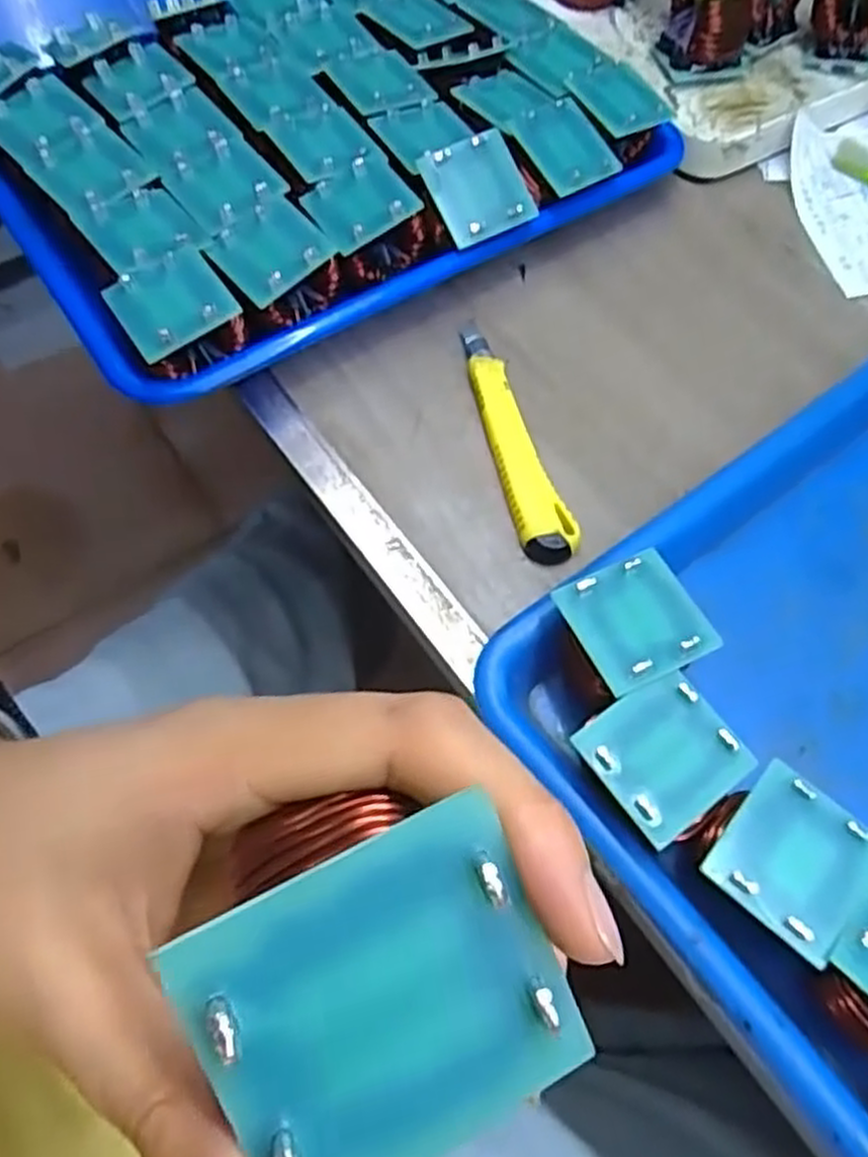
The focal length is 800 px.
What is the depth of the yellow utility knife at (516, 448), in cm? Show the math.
Edges: (460, 338), (562, 564)
True span across the view ~ 11.7 cm
Apparent span = sqrt((562 - 460)**2 + (564 - 338)**2) = 248 px
Depth = focal length * true span / apparent span = 800 * 11.7 / 248 = 37.7 cm
